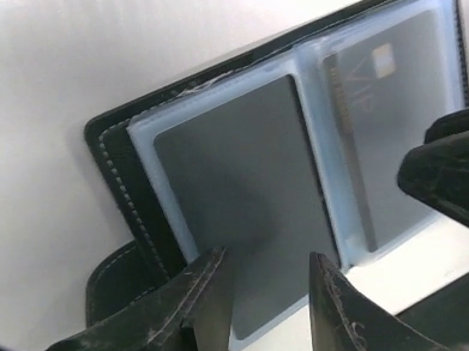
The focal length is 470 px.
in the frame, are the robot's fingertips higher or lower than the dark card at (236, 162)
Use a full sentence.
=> The robot's fingertips are lower in the frame.
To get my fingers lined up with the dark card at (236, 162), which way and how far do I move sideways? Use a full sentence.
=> The side offset from the fingertips to the dark card at (236, 162) works out to 1.1 cm to the left.
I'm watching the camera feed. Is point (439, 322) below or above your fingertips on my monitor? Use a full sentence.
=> Point (439, 322) appears below the fingertips in the camera image.
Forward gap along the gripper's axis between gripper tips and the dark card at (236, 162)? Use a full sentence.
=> Only counting the approach direction, the dark card at (236, 162) is forward of the fingertip plane by 2.7 cm.
